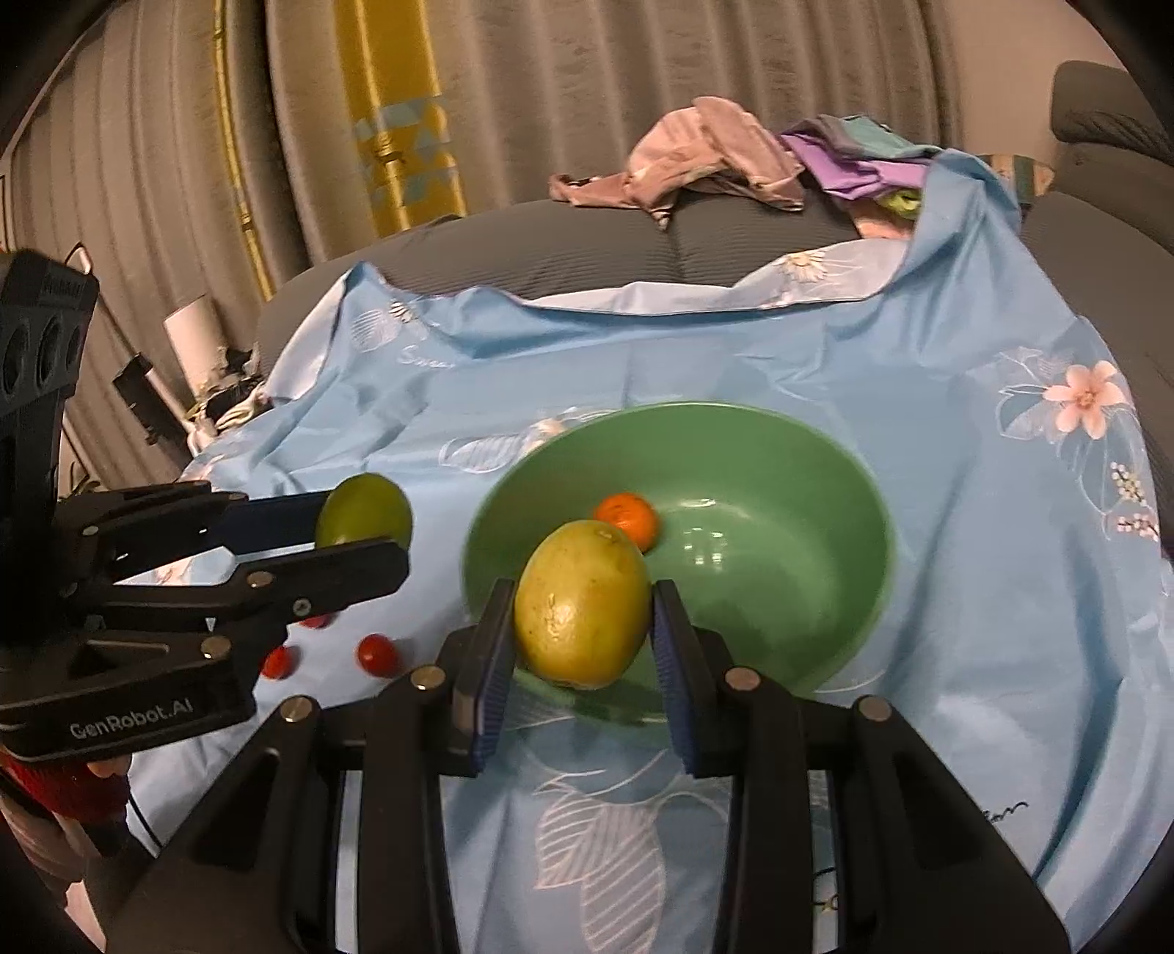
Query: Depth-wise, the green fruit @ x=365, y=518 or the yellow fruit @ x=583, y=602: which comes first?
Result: The yellow fruit
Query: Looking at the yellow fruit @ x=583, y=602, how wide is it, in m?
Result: Approximately 0.033 meters
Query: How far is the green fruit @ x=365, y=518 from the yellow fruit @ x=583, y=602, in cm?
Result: Approximately 7.5 centimeters
